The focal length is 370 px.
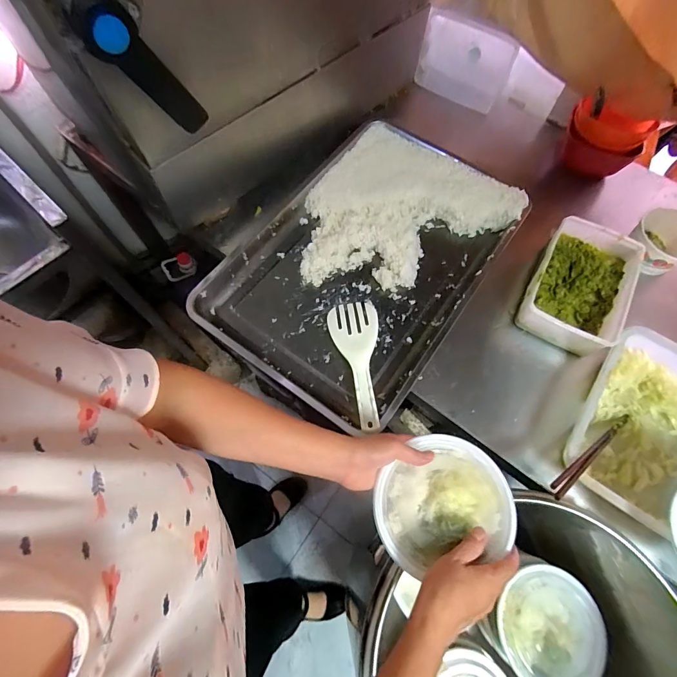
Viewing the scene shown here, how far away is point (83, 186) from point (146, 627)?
1270mm

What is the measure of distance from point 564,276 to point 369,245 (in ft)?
1.21

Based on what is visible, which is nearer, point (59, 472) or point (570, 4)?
point (59, 472)

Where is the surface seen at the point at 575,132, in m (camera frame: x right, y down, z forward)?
(0.518, -0.450, 0.810)

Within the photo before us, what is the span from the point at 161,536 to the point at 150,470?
0.125ft

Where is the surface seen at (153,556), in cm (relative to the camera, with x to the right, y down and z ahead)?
(-10.1, 11.9, 20.3)

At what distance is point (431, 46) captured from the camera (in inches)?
37.66

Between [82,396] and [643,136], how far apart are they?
1.05m

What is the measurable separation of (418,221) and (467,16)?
0.53 meters

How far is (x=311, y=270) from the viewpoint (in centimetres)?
69.0

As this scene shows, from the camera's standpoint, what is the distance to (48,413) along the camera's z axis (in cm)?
18.9

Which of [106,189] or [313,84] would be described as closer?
[313,84]

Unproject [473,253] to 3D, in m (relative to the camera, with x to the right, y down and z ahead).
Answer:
(0.269, -0.170, 0.739)

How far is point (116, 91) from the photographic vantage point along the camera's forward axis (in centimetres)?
47.6

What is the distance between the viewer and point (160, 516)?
0.22 metres

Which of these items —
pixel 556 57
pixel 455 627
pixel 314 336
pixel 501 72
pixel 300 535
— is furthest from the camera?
pixel 300 535

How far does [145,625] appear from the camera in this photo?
7.17 inches

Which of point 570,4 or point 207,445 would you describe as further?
point 570,4

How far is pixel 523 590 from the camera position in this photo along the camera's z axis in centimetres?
60.2

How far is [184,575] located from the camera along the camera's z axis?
0.699 ft

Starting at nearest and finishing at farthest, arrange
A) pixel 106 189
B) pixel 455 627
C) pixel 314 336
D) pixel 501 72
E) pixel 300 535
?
pixel 455 627 → pixel 314 336 → pixel 501 72 → pixel 106 189 → pixel 300 535

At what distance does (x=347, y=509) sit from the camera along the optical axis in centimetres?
123.2

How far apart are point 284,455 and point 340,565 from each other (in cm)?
98.2
